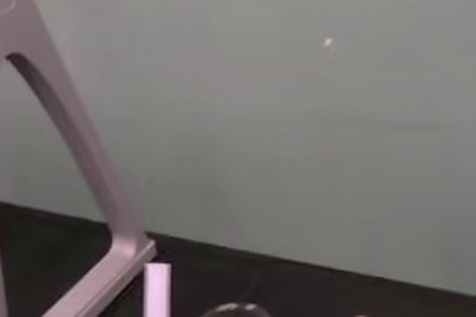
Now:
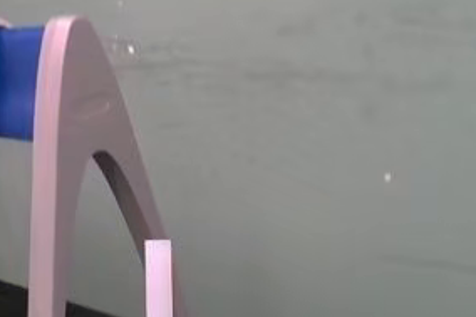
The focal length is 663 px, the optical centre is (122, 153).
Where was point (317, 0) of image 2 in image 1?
out of view
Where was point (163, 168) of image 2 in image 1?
[101, 55]
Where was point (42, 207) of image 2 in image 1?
out of view
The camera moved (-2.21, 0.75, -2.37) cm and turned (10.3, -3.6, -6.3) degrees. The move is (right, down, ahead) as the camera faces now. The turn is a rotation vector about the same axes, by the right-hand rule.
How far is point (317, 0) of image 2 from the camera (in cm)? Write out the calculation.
Match in image 1: out of view, so can't triangulate
Depth by eye ≈ 66.5 cm
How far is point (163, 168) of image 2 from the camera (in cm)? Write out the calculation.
Match in image 1: (101, 55)
Lens distortion: small
Corrected for the turn = (101, 55) rotated by (-10.3, 3.6, 6.3) degrees = (147, 175)
Shift in x = 147 − 163 = -16 px
Pixels from centre = 147 − 122 = 25 px
Depth = (focal length × move right − pixels from centre × move ahead) / shift = (663 × (-2.21) − 25 × (-2.37)) / (-16) = (-1465.23 − (-59.25)) / (-16) = -1405.98 / (-16) = 87.9 cm
